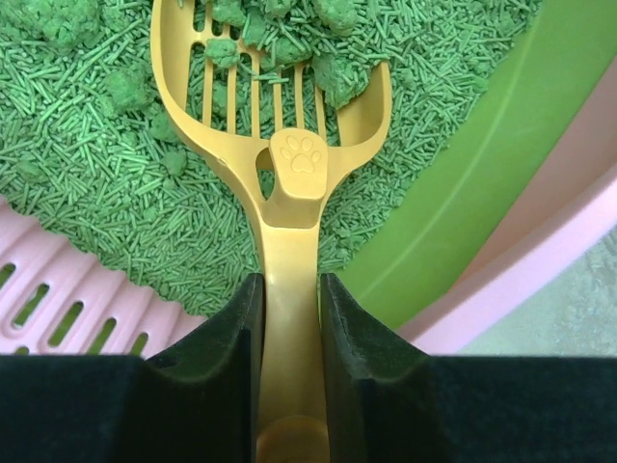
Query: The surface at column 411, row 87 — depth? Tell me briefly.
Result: Roughly 21.3 cm from the viewpoint.
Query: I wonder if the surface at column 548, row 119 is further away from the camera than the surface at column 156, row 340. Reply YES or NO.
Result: YES
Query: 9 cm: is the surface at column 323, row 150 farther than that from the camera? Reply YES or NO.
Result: YES
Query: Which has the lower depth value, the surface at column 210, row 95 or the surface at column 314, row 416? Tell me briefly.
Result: The surface at column 314, row 416, I think.
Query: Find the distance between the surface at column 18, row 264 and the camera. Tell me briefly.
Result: Approximately 13.0 cm.
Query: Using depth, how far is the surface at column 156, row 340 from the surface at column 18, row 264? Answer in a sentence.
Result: That's roughly 5.0 cm.
